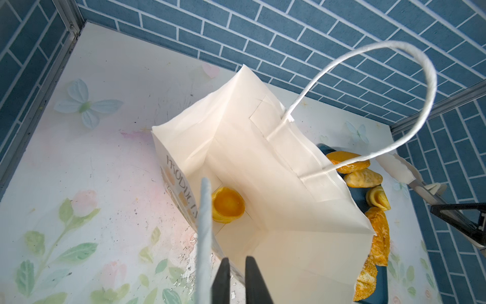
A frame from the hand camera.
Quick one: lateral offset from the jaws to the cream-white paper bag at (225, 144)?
left 16 mm

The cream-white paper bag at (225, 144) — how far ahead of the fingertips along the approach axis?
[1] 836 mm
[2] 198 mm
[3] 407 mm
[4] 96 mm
2

